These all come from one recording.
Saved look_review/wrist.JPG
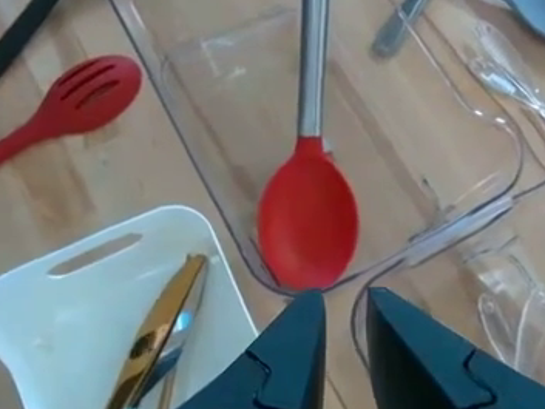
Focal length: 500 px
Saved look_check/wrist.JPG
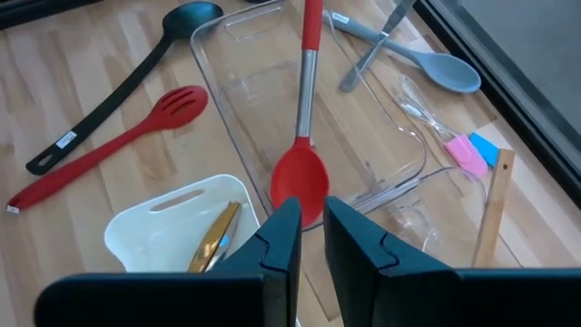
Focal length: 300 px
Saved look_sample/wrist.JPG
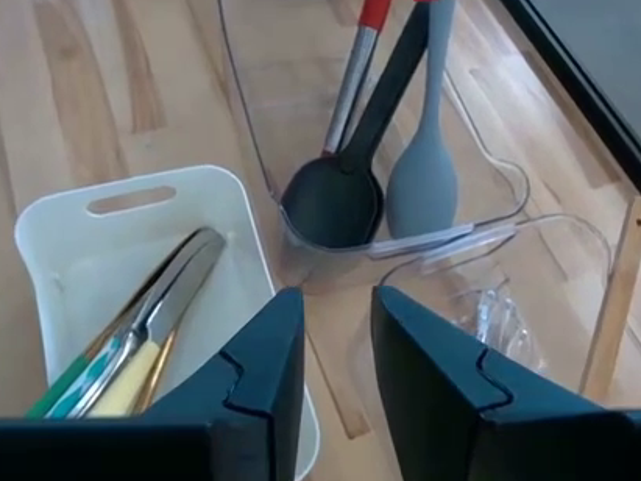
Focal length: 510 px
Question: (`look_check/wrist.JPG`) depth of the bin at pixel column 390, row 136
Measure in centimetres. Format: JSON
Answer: {"result_cm": 40.8}

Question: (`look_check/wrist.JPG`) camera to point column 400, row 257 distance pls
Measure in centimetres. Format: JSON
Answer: {"result_cm": 6.4}

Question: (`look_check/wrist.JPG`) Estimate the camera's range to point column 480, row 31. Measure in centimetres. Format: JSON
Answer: {"result_cm": 161.1}

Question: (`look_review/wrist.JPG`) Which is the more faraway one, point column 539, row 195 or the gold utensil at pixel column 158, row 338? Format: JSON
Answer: {"result": "point column 539, row 195"}

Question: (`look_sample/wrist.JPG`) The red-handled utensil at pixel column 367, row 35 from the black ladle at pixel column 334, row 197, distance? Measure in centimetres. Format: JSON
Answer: {"result_cm": 13.5}

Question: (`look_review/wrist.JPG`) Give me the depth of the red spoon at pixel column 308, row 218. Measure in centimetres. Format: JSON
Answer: {"result_cm": 35.3}

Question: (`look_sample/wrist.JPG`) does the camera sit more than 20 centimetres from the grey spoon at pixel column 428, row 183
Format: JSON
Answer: {"result": true}

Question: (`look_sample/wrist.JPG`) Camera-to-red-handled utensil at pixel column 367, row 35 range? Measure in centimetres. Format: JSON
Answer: {"result_cm": 40.2}

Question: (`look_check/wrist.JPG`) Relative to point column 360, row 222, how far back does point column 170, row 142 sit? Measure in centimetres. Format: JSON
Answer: {"result_cm": 30.6}

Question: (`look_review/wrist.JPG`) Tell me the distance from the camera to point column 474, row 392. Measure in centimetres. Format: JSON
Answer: {"result_cm": 6.1}

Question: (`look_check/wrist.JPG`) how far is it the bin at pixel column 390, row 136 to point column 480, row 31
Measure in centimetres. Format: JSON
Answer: {"result_cm": 165.6}

